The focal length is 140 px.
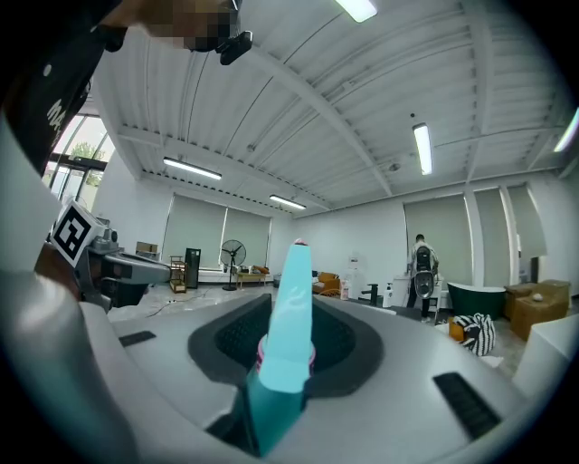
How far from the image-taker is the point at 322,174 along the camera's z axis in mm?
2766

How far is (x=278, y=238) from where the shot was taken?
17.122 feet

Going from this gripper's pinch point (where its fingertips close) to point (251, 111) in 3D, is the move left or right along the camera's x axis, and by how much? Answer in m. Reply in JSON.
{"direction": "left", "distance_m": 0.492}

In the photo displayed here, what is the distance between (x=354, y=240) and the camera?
3658 mm

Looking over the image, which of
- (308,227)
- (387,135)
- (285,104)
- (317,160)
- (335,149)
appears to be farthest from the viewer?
(308,227)

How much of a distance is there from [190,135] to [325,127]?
213.1 cm

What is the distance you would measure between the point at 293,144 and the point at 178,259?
394.9cm

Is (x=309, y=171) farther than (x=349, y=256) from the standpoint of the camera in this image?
No

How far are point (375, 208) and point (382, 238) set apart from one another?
82.3 cm

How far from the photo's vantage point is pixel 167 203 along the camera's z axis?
3.098 metres

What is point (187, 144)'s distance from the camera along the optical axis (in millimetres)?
1835

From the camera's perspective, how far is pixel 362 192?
333.8 cm

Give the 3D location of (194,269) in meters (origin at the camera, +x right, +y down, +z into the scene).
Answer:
(-2.453, 1.025, 2.992)

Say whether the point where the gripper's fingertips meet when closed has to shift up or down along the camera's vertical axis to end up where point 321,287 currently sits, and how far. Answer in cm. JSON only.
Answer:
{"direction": "down", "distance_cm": 150.5}

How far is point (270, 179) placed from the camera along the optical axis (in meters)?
2.921

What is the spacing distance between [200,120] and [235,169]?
43.35 inches

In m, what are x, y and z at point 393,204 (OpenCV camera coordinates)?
(2.612, -0.637, 2.953)

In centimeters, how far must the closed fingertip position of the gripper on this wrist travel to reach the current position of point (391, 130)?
237.1

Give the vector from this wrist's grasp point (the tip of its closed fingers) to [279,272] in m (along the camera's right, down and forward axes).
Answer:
(-0.446, 1.576, 4.931)

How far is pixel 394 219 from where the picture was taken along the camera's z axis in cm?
289.6

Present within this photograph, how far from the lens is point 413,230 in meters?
2.551

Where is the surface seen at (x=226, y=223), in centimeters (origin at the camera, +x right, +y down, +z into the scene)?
(-211.1, -20.0, 422.3)

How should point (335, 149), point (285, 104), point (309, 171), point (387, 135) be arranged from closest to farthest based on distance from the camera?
1. point (285, 104)
2. point (387, 135)
3. point (335, 149)
4. point (309, 171)

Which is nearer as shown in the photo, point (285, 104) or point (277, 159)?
point (285, 104)

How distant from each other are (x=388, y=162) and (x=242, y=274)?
453.0 cm

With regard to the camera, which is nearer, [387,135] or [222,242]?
[387,135]

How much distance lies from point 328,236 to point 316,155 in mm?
2746
